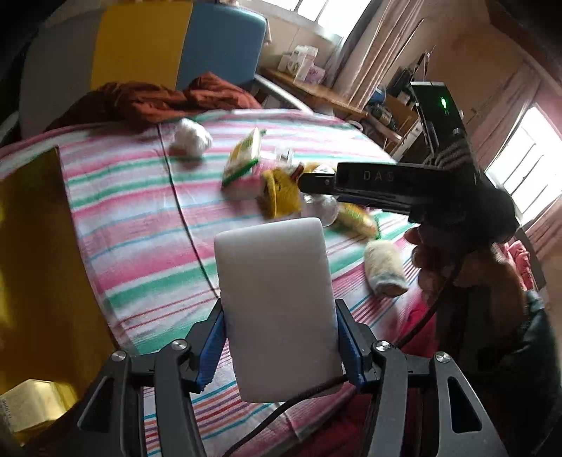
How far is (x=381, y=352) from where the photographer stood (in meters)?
0.071

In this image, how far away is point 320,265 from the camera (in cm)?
10.1

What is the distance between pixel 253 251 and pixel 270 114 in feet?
1.617

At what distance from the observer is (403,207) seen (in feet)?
0.404

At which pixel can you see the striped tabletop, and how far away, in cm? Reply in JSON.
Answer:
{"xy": [134, 225], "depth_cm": 18.6}

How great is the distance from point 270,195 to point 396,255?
17.4 centimetres

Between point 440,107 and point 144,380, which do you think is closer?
point 144,380

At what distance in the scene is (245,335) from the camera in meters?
0.099

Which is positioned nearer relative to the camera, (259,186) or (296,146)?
(259,186)

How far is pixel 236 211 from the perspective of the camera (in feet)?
0.824

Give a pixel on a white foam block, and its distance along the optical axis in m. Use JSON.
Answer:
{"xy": [278, 309], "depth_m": 0.100}

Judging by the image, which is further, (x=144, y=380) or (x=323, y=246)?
(x=323, y=246)

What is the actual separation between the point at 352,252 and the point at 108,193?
0.326 meters

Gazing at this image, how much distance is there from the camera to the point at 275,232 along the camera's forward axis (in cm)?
10.4

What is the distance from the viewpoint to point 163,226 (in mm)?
199

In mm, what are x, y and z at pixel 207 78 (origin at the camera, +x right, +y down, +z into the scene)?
(-232, -542, 512)

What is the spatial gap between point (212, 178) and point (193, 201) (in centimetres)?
5.4

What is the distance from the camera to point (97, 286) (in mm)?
138

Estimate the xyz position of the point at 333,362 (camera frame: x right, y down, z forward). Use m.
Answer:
(0.027, 0.058, 0.094)
